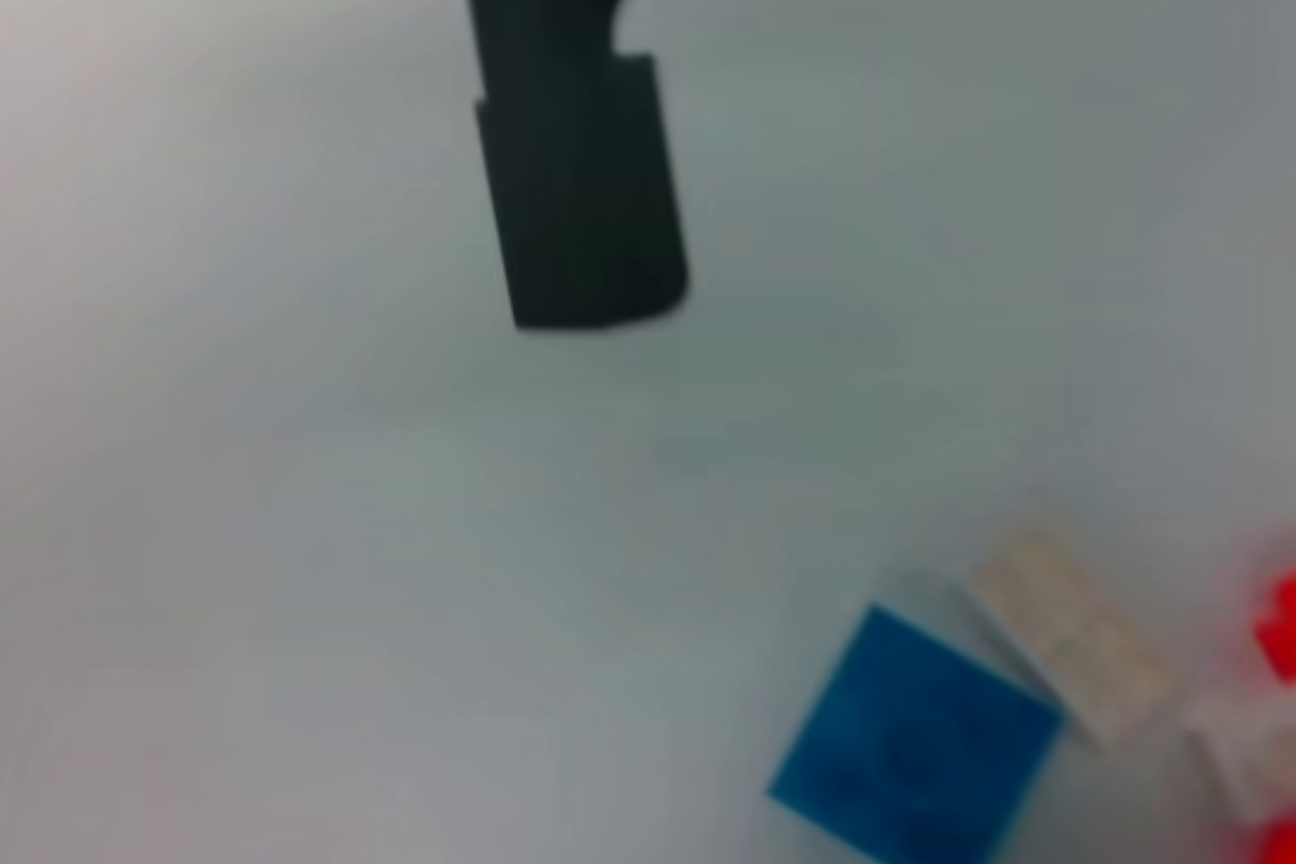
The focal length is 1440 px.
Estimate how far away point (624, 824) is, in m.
0.22
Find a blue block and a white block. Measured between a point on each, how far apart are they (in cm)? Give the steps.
Blue block: at (915, 755), depth ≈ 21.1 cm
White block: at (1113, 681), depth ≈ 22.3 cm
Difference in the image plane ≈ 3.3 cm
Depth difference = 22.3 − 21.1 = 1.2 cm
Straight-line distance = √(difference in the image plane² + depth difference²) = √(3.3² + 1.2²) = 3.5 cm
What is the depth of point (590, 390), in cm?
23.5
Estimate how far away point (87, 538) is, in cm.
23.0
